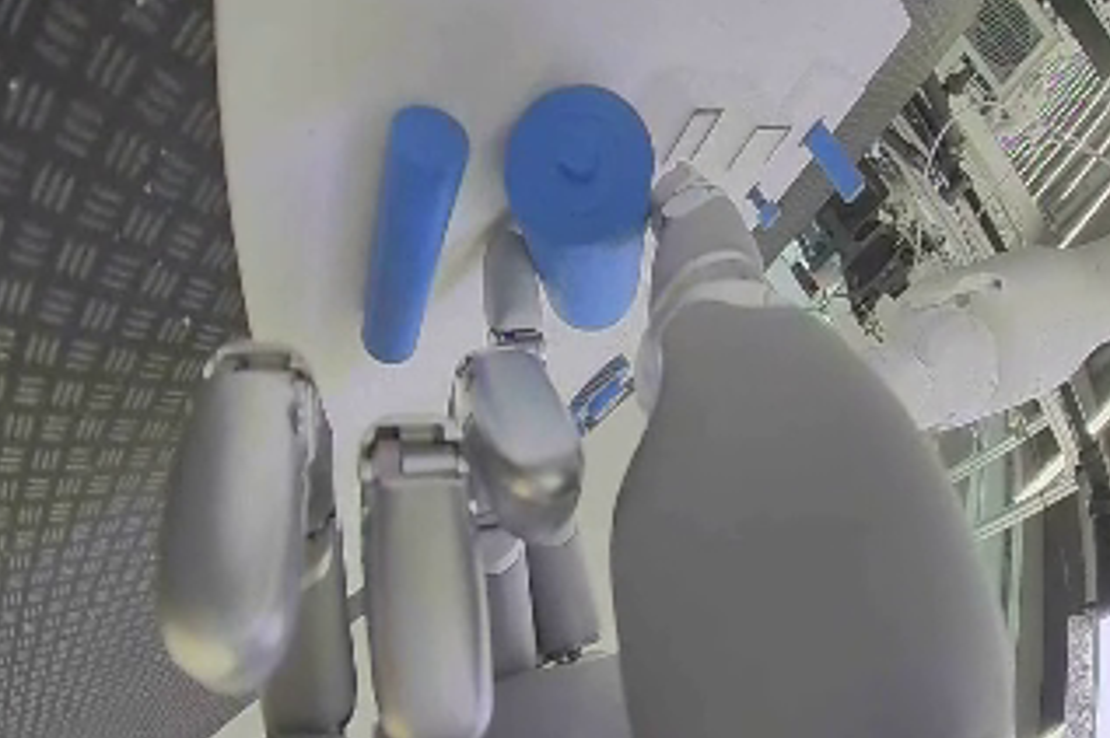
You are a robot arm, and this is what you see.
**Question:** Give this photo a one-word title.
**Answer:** Grasping

**Question:** From this vantage point, how far off is the item at column 414, row 229?
**Answer:** 8.5 centimeters

**Question:** Could you tell me how long the item at column 414, row 229 is in the real world?
**Answer:** 5.2 centimeters

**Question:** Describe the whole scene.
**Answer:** A grey robotic hand reaches over a pale surface, with its fingers and thumb around a blue object with a round top. Another blue piece lies to the left, and smaller blue pieces and outlined slots are visible nearby. Dark patterned flooring is on the left, and cluttered equipment is on the right.

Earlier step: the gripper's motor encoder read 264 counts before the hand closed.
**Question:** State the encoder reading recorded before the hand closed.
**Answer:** The encoder reading was 264 counts.

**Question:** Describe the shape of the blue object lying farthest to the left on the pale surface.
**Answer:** Long cylinder with rounded ends

